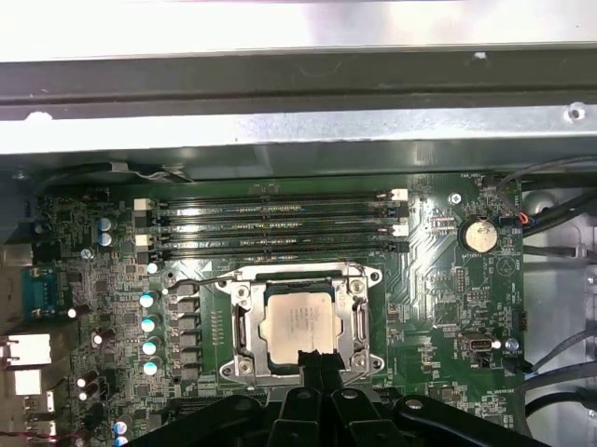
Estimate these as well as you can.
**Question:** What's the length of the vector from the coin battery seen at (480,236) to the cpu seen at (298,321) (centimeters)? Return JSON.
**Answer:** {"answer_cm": 12.5}

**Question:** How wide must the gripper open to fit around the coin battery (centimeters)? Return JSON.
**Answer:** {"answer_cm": 2.3}

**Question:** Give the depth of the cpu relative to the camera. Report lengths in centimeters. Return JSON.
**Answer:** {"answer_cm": 22.5}

